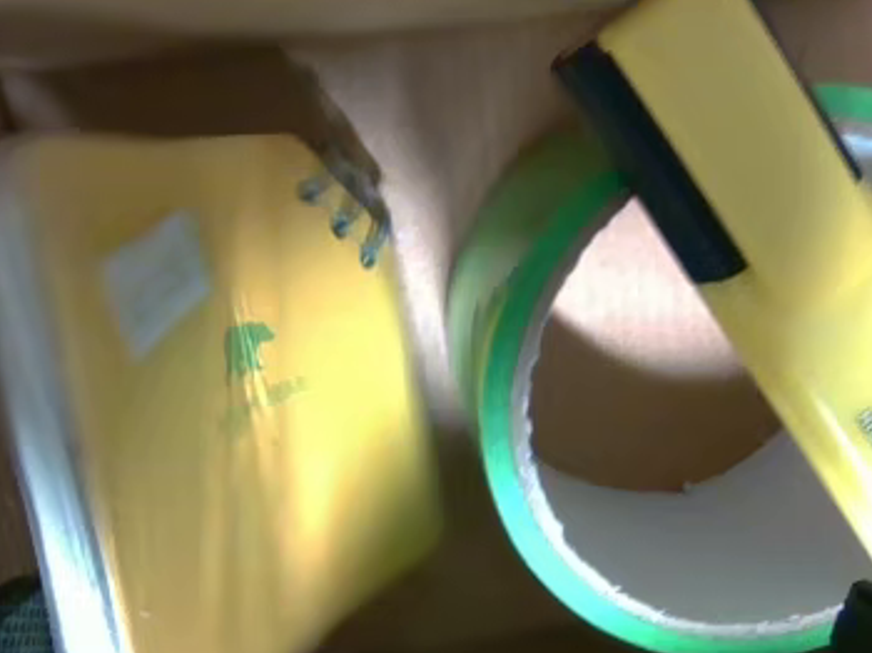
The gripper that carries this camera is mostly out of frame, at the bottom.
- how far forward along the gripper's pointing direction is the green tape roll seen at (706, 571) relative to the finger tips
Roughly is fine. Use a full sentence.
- The remaining forward travel before the fingers are even with the green tape roll seen at (706, 571) is 3 cm.
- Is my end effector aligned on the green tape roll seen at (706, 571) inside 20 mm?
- no
